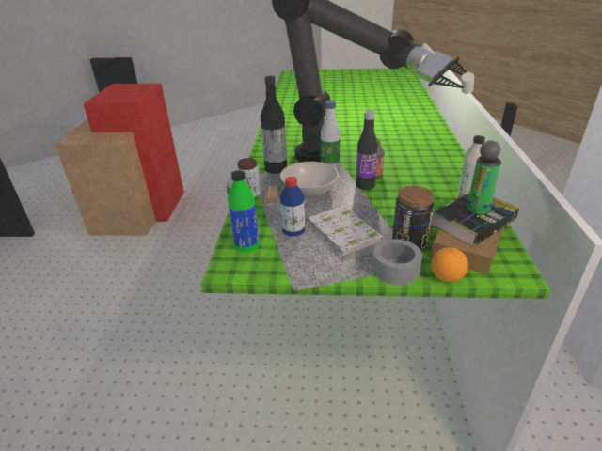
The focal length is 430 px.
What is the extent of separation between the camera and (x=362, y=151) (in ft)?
4.061

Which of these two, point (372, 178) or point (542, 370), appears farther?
point (372, 178)

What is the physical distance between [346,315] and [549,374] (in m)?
0.871

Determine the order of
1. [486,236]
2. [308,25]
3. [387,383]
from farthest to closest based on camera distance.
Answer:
1. [387,383]
2. [308,25]
3. [486,236]

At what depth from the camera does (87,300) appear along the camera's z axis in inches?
86.77

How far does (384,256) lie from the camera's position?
3.293 ft

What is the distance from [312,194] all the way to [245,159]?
222 millimetres

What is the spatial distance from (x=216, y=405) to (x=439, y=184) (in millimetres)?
1180

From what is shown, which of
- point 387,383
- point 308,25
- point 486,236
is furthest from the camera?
point 387,383

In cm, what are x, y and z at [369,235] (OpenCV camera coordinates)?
(17.2, 2.5, 108.0)

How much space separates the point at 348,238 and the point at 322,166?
1.133 ft

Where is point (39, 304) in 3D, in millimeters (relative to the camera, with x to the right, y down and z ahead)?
(-1334, 405, 2186)

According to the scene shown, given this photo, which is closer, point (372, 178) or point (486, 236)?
point (486, 236)

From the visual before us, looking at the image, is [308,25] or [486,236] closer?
[486,236]

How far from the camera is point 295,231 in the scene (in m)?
1.103

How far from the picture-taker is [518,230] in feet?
3.863

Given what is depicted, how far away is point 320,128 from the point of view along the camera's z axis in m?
1.417

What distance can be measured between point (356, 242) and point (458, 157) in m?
0.641

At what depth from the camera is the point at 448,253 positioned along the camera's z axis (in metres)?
0.920

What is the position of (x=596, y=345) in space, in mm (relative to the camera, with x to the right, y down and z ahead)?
(1134, 460, 1645)

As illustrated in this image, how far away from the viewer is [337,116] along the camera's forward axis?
183.9cm

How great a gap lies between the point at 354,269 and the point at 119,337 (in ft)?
4.736

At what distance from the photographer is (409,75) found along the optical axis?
2.340 metres
